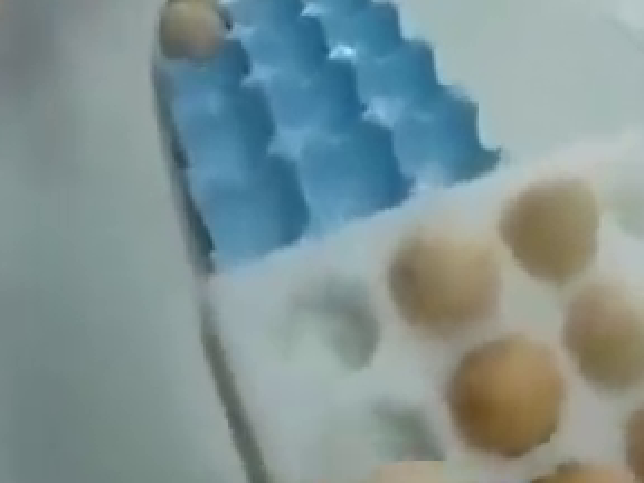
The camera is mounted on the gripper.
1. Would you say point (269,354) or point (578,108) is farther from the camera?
point (578,108)
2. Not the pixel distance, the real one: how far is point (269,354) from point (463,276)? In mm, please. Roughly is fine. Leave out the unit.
78
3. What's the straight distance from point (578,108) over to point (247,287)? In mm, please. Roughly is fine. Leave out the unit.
230
